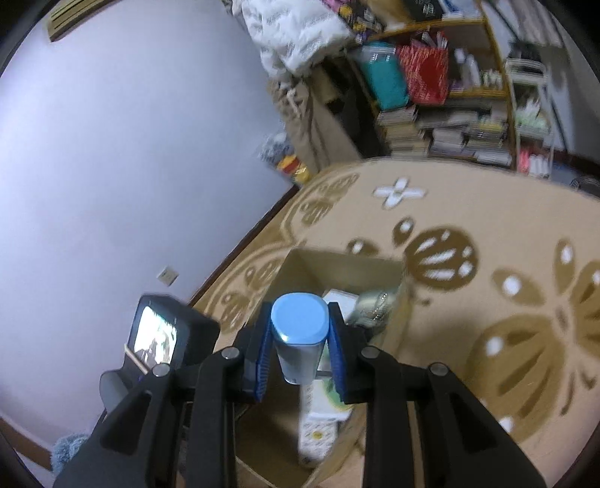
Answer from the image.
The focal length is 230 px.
> 60 inches — is the pale wall seen at (131,150) closer than that to the camera? True or false?
true
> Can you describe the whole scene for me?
A black gripper is in a room with a pale wall, above a surface covered in a tan cloth with brown flower and butterfly-like patterns. An open box holding several items sits beneath it, with a blue-topped, pale cylindrical object between the fingers. Behind are shelves with bags and stacks of papers or books, and some hanging cloth.
> Give me the depth of the point seen at (299,330). Tell me briefly.
4 inches.
> How far away does the spot at pixel (472,262) sit from the point where this was shot? Tell me briefly.
Estimated at 10 inches.
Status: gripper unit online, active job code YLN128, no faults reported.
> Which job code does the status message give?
The active job code is YLN128.
> Can you tell if the spot at pixel (320,74) is closer to the camera than the box seen at (338,270)? True or false?
false
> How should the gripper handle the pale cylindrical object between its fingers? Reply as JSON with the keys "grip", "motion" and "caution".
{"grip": "hold it gently but firmly by its sides", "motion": "move it slowly and keep it steady", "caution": "avoid squeezing hard or knocking the open box and its contents"}
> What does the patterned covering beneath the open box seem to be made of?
It seems to be made of fabric.
